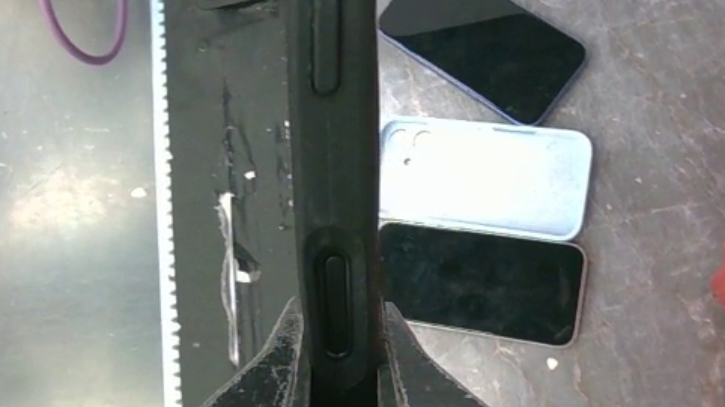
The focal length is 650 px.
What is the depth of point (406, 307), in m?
0.466
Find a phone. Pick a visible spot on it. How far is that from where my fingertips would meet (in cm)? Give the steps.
Where the fingertips would meet: pixel (348, 315), depth ≈ 14.9 cm
Phone: pixel (468, 33), depth ≈ 46.9 cm
Ahead = object depth − fingertip depth = 46.9 − 14.9 = 32.0 cm
Right of the fingertips ≈ 8.3 cm
Down from the fingertips ≈ -16.6 cm
Total distance = √(ahead² + right² + down²) = √(32.0² + 8.3² + (-16.6)²) = 37.0 cm
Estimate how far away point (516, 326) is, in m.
0.443
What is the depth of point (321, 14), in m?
0.083
